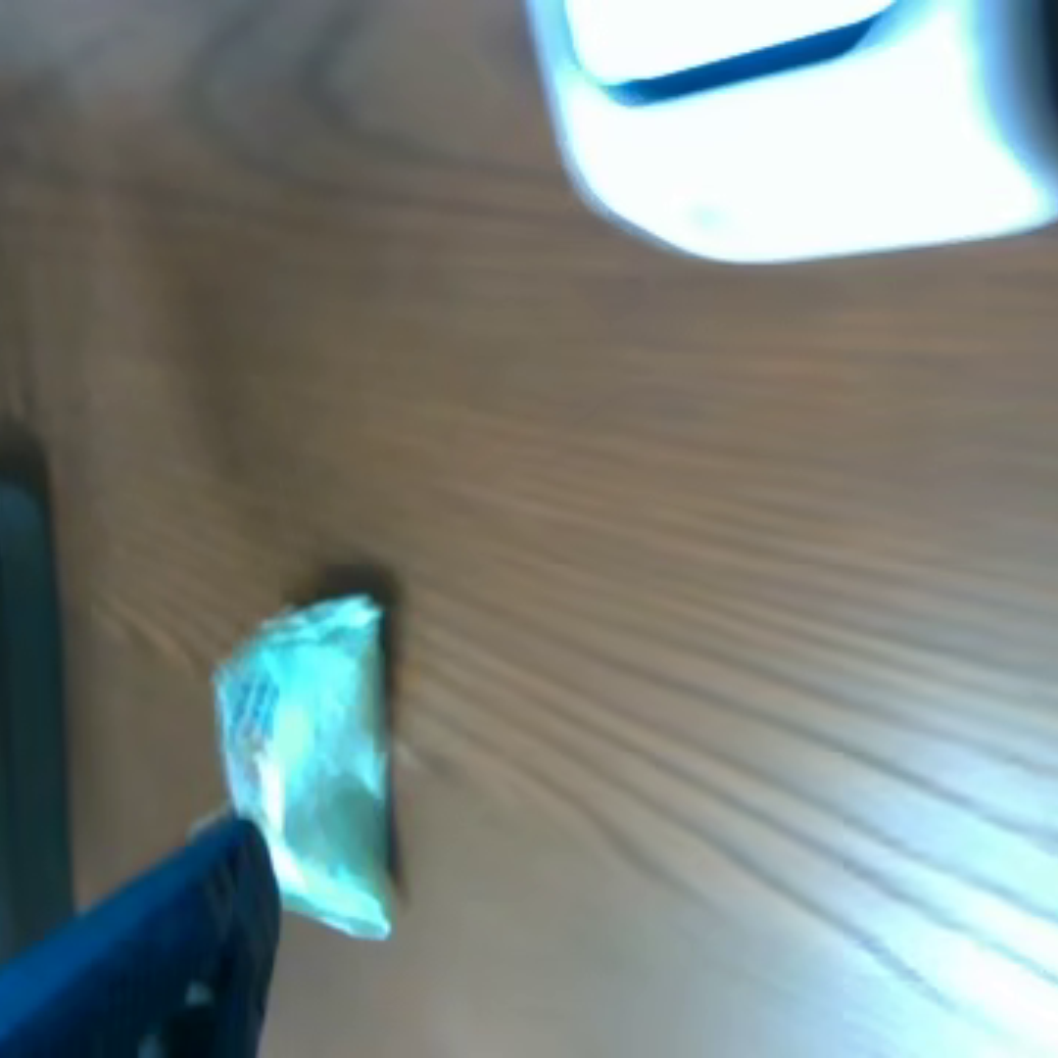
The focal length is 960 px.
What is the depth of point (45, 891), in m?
0.548
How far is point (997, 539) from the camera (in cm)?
22.0
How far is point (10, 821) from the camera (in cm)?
52.5
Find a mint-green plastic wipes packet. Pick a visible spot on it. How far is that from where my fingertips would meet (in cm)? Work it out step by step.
Where the fingertips would meet: pixel (644, 875), depth ≈ 9.5 cm
Mint-green plastic wipes packet: pixel (298, 680), depth ≈ 34.0 cm
Forward = object depth - fingertip depth = 34.0 - 9.5 = 24.5 cm
Right of the fingertips ≈ -12.4 cm
Down from the fingertips ≈ 2.1 cm
Total distance = sqrt(forward^2 + right^2 + down^2) = sqrt(24.5^2 + (-12.4)^2 + 2.1^2) = 27.5 cm
